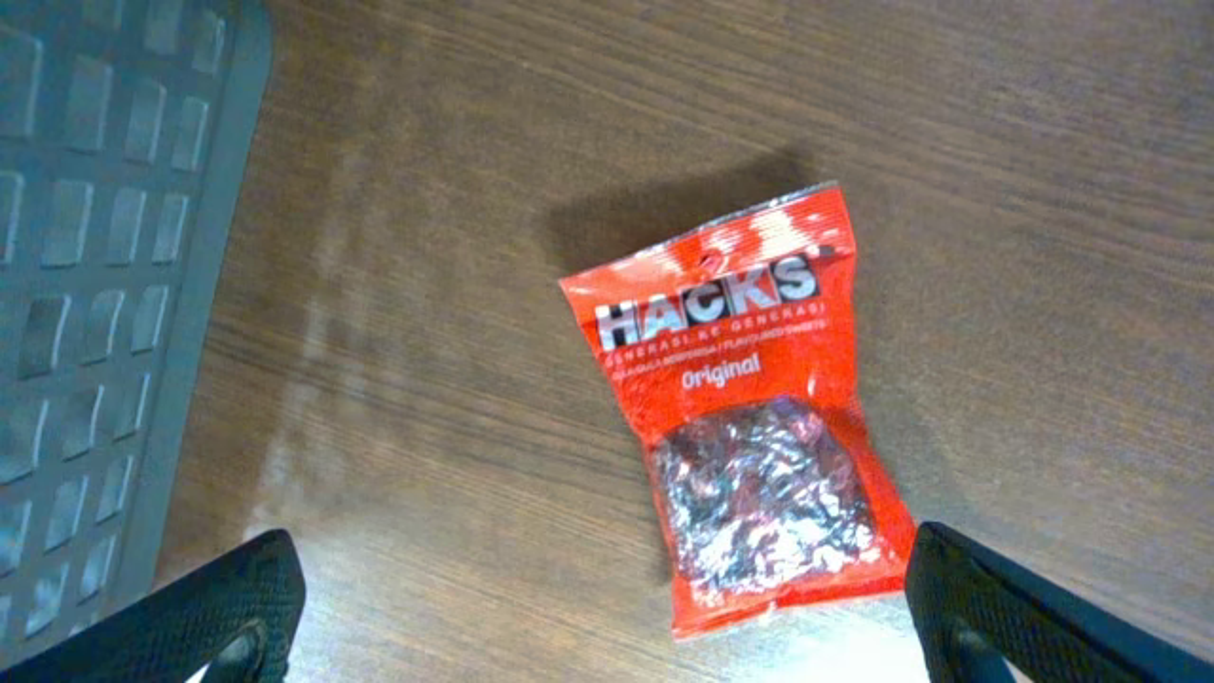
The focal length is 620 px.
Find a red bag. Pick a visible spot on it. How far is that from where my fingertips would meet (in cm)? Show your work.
Where the fingertips would meet: pixel (602, 560), depth ≈ 9.5 cm
Red bag: pixel (714, 315), depth ≈ 24.3 cm
Forward = object depth - fingertip depth = 24.3 - 9.5 = 14.8 cm
Right of the fingertips ≈ 4.2 cm
Down from the fingertips ≈ -4.4 cm
Total distance = √(forward² + right² + down²) = √(14.8² + 4.2² + (-4.4)²) = 16.0 cm
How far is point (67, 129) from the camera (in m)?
0.177
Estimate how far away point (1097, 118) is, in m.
0.244
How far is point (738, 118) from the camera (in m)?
0.258
